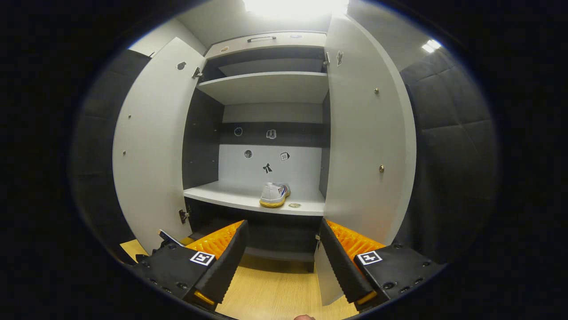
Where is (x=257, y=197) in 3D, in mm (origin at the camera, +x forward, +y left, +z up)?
(482, 99, -136)

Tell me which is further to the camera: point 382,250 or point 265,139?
point 265,139

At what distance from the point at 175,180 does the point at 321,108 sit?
0.695 m

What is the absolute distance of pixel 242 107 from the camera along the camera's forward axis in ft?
2.111

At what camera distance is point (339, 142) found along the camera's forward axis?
28.4cm

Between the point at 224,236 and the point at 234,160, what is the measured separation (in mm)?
599

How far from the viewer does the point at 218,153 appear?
25.59 inches

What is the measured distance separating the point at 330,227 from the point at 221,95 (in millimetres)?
649

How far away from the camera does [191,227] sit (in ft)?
1.298

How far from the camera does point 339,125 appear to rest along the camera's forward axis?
0.281 meters

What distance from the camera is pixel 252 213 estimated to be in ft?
2.057

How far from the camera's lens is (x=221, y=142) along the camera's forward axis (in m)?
0.661

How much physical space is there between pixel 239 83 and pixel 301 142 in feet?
1.285

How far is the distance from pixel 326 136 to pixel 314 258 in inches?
19.81

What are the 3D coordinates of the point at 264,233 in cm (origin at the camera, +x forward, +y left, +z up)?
(50.3, 8.4, -32.0)

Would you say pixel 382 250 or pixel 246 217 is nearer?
pixel 382 250

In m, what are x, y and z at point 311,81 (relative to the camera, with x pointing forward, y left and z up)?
(0.403, -0.092, 0.321)

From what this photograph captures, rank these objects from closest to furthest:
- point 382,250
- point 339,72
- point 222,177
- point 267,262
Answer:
point 382,250, point 339,72, point 267,262, point 222,177

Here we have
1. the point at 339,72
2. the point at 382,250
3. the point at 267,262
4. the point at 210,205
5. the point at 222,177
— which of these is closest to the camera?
the point at 382,250

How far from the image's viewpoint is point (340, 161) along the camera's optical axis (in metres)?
0.275

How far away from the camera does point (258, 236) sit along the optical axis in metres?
0.471

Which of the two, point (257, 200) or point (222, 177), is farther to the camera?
point (222, 177)

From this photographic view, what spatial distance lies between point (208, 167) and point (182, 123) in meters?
0.272
